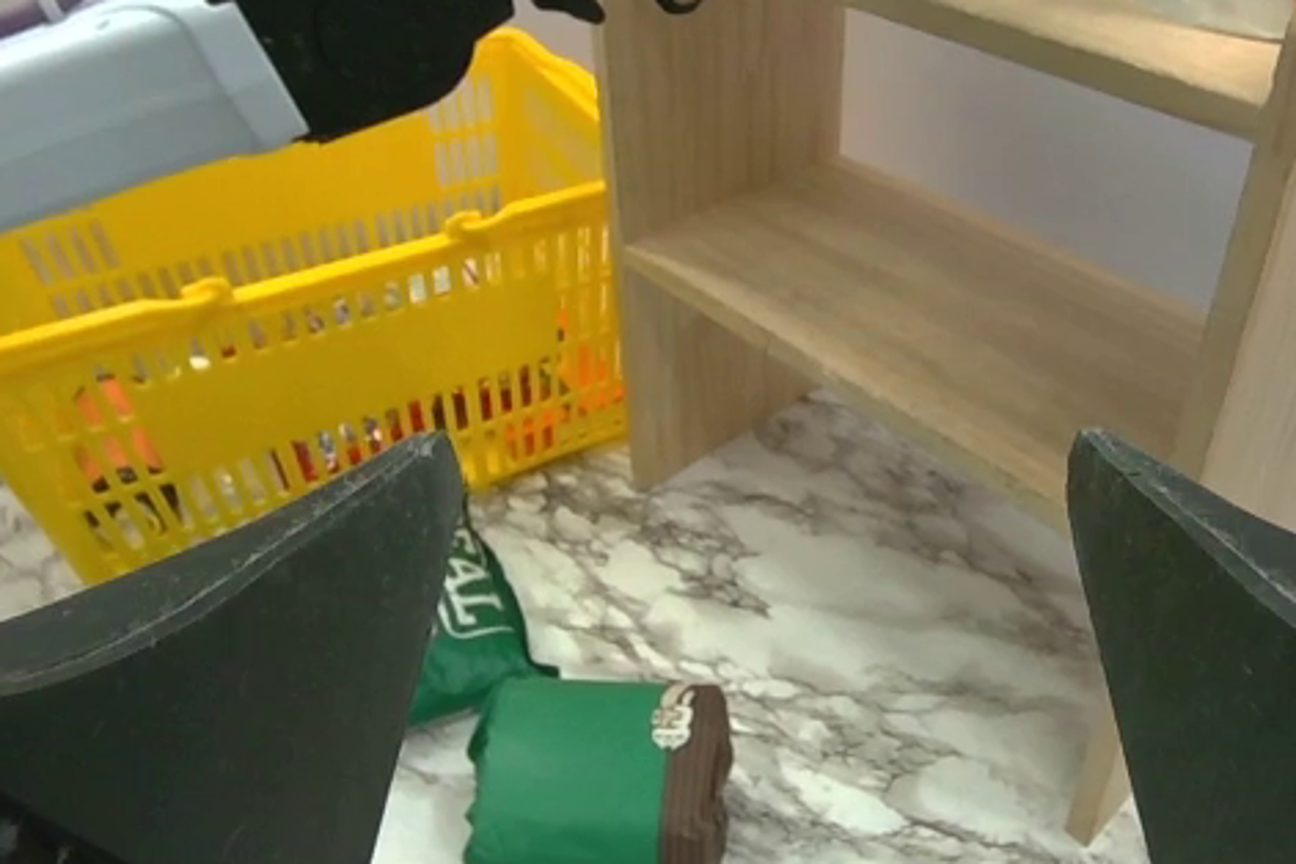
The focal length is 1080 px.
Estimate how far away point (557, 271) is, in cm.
71.7
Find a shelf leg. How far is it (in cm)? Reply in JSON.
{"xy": [722, 100], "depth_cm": 69.6}
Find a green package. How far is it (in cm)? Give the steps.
Location: (601, 777)
Endpoints: (475, 806), (726, 812)
Span in pixels = sqrt((726 - 475)^2 + (812 - 806)^2) = 251 px
Real span ≈ 11.6 cm
Distance = focal length * real span / span in pixels = 1080 * 11.6 / 251 = 49.9 cm
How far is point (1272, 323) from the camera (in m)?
0.41
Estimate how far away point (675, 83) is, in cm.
66.3
